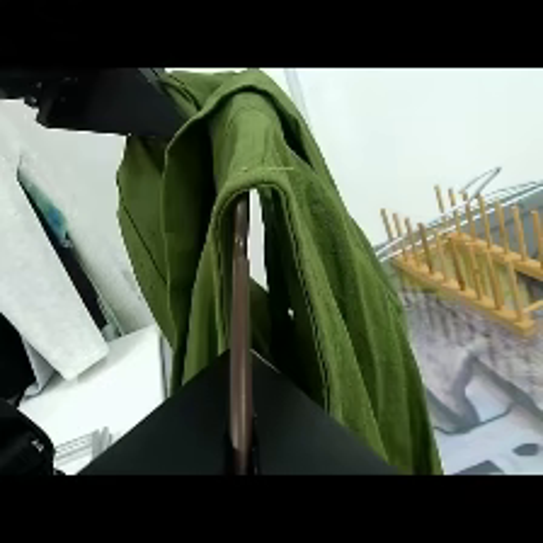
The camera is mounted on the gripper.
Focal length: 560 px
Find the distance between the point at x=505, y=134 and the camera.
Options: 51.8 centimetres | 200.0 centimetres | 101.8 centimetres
101.8 centimetres

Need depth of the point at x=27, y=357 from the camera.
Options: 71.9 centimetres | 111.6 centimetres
111.6 centimetres

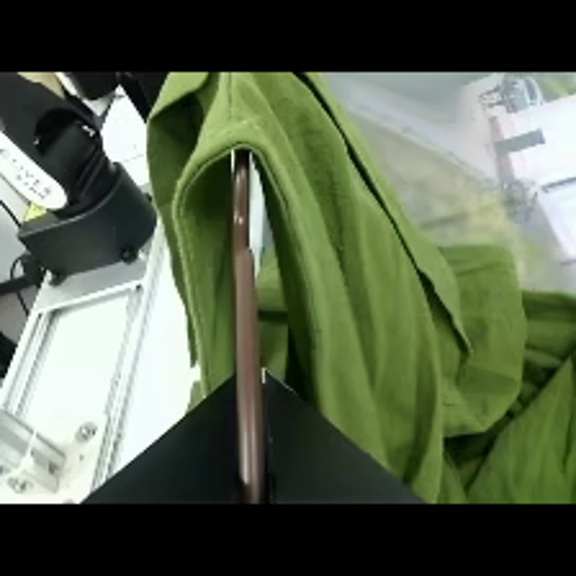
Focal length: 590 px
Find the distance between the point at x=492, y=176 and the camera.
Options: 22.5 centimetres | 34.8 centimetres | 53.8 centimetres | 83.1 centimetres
53.8 centimetres

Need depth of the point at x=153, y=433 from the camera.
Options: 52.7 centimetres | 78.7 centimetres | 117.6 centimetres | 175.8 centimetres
52.7 centimetres

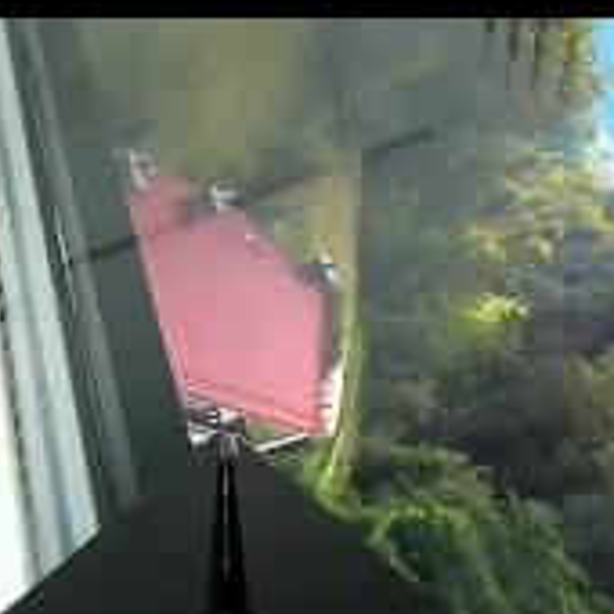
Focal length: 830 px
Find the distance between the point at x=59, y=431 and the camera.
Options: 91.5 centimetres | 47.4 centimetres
47.4 centimetres

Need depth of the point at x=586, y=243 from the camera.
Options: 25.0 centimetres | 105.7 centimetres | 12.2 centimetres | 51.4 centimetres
51.4 centimetres

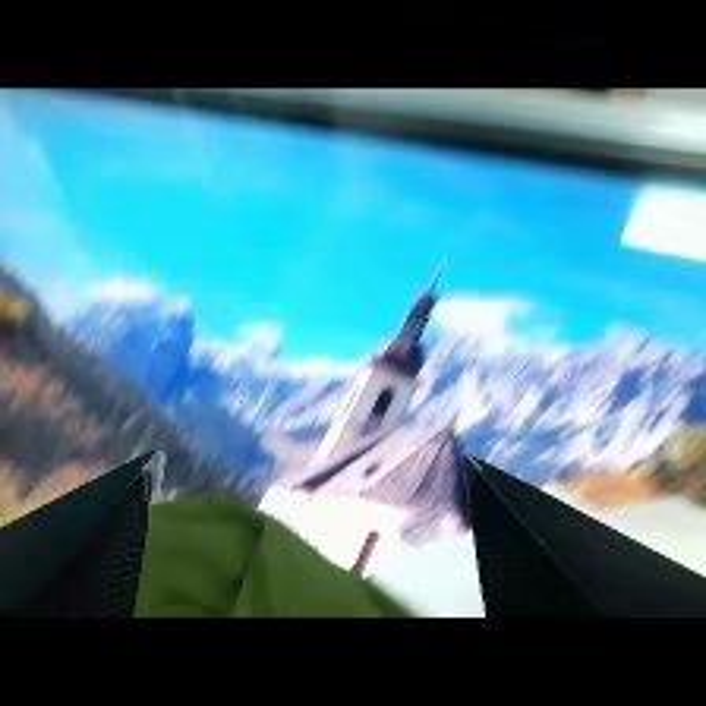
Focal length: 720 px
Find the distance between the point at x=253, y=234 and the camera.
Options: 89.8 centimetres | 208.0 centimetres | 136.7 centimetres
89.8 centimetres

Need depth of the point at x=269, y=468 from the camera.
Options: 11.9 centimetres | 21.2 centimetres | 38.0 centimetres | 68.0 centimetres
68.0 centimetres

